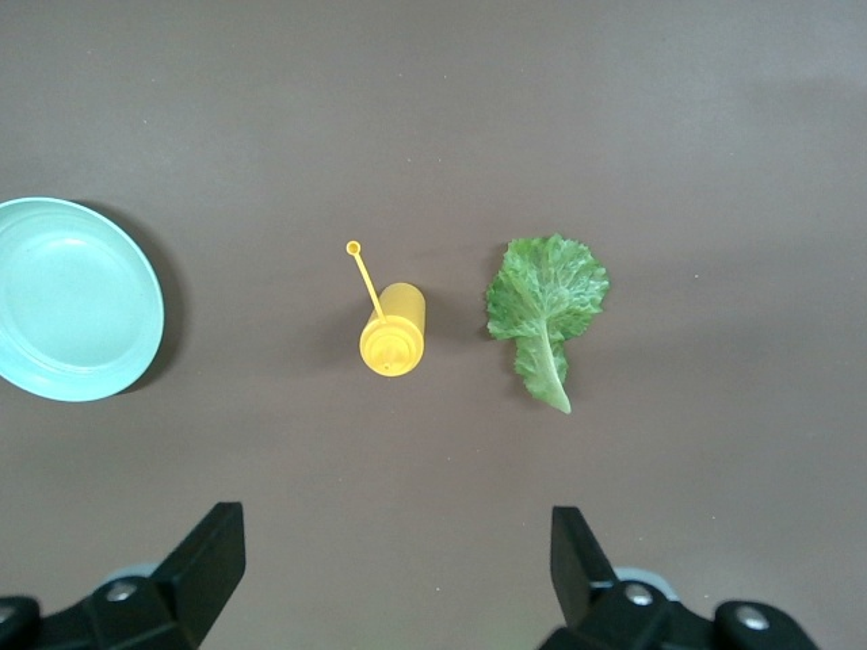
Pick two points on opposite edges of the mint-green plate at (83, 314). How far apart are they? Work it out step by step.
Real span: about 19.2 cm
Edge pixels: (81, 206), (81, 400)
Apparent span = 400 - 206 = 194 px
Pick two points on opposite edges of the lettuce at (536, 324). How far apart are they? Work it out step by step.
Real span: about 14.0 cm
Edge pixels: (521, 376), (563, 239)
Apparent span = sqrt((563 - 521)^2 + (376 - 239)^2) = 143 px
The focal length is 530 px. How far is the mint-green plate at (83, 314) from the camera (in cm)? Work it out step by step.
Depth = focal length * real span / apparent span = 530 * 19.2 / 194 = 52.5 cm
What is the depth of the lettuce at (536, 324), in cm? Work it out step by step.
Depth = focal length * real span / apparent span = 530 * 14.0 / 143 = 51.9 cm
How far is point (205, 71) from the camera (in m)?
0.468
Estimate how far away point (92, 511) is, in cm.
58.2
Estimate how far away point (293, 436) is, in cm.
56.0
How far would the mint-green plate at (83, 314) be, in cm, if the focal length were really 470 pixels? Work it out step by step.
Depth = focal length * real span / apparent span = 470 * 19.2 / 194 = 46.5 cm
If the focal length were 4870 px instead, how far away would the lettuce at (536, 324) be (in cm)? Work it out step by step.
Depth = focal length * real span / apparent span = 4870 * 14.0 / 143 = 476.8 cm
